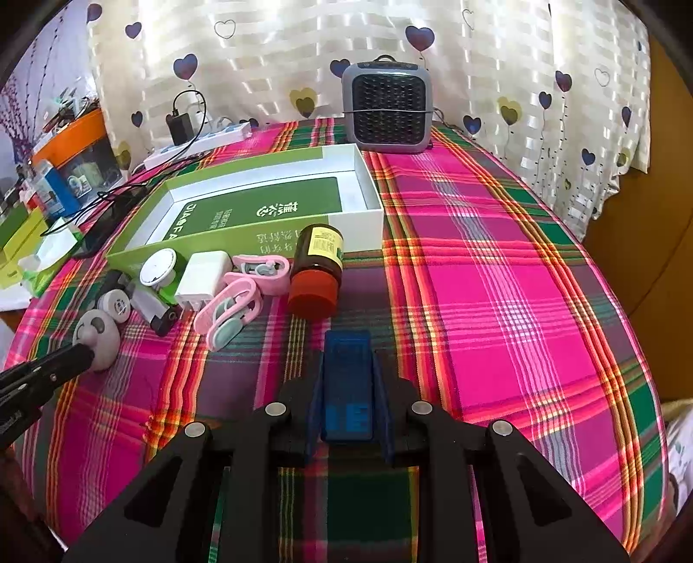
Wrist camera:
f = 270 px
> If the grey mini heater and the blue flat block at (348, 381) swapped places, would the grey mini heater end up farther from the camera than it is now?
No.
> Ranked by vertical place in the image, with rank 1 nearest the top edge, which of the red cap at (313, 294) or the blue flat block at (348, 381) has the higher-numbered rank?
The blue flat block.
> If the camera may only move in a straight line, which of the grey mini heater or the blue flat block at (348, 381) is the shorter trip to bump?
The blue flat block.
